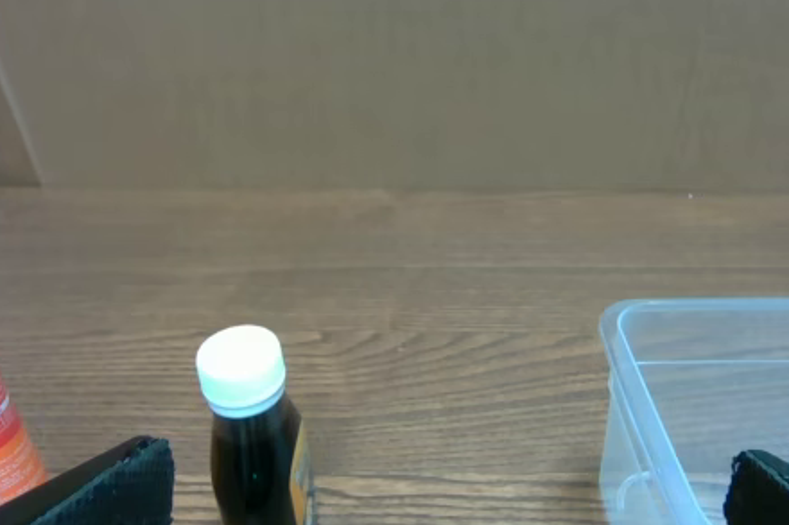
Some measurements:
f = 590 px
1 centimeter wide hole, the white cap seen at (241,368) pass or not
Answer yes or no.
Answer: No.
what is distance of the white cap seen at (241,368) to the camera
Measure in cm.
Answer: About 20.1 centimeters from the camera.
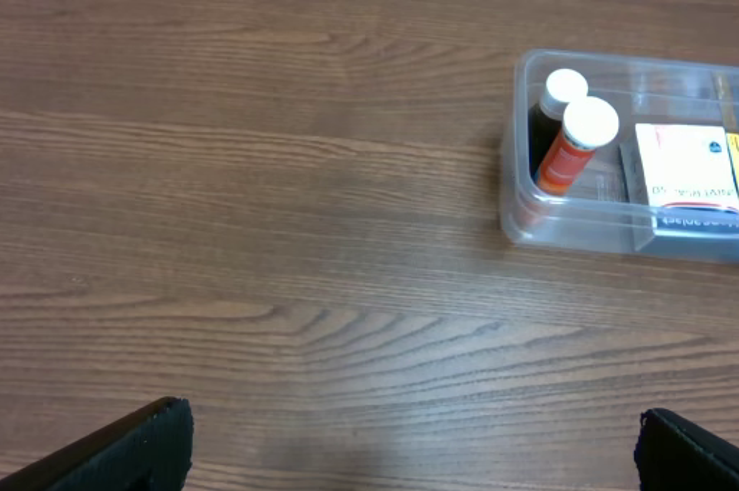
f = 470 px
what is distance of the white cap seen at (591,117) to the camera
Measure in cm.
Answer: About 28.6 centimeters from the camera.
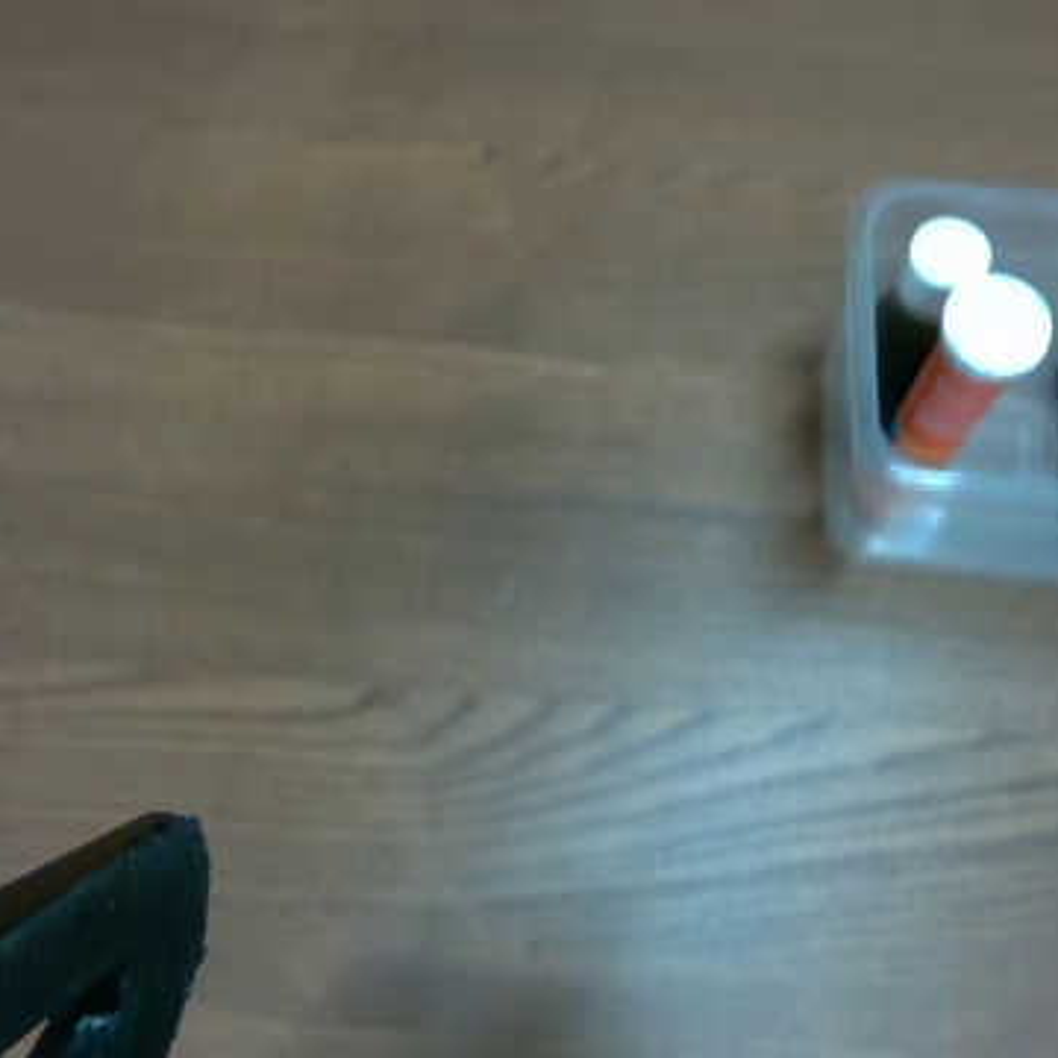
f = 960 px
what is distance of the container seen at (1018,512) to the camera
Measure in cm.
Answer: About 35.4 centimeters from the camera.
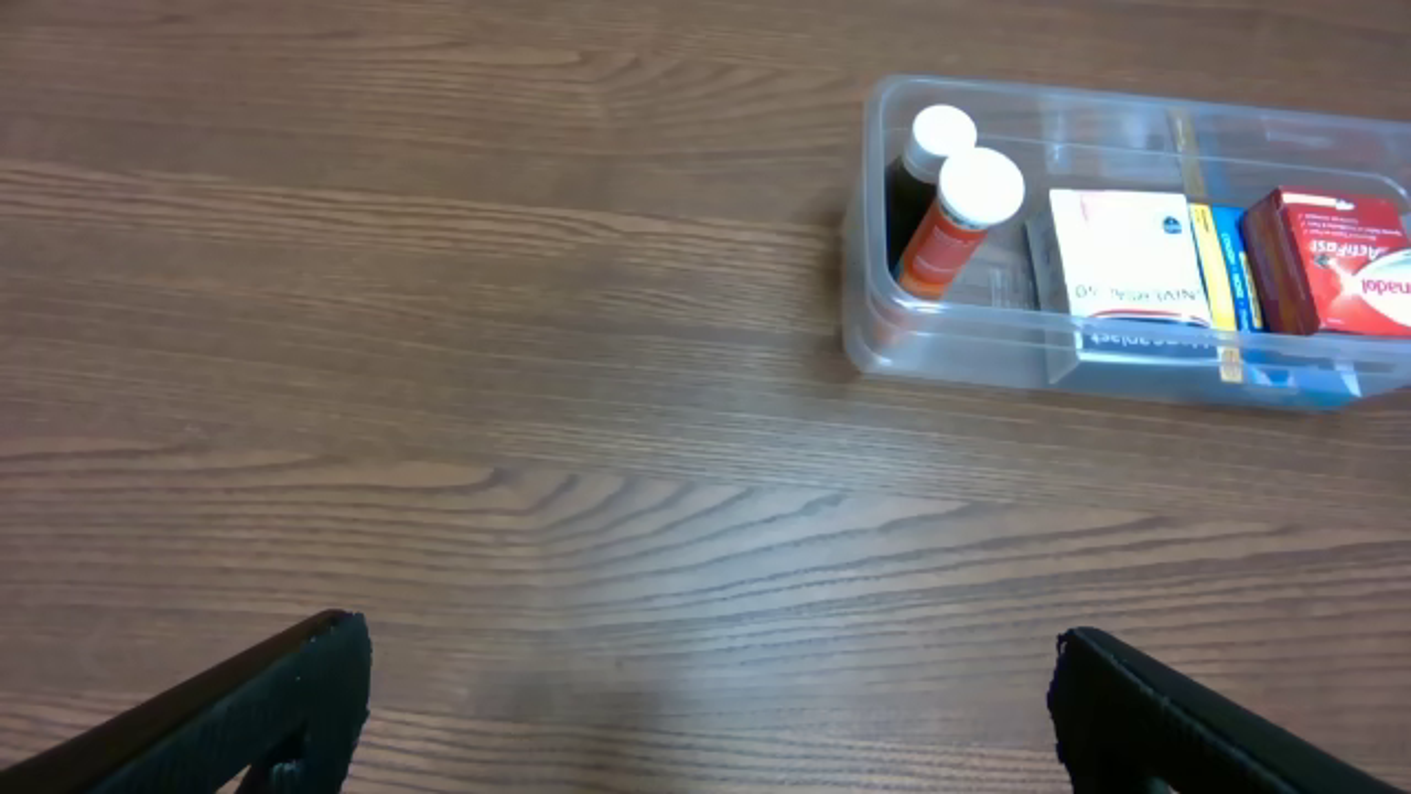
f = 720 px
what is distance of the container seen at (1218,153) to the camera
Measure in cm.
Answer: About 38.2 centimeters from the camera.
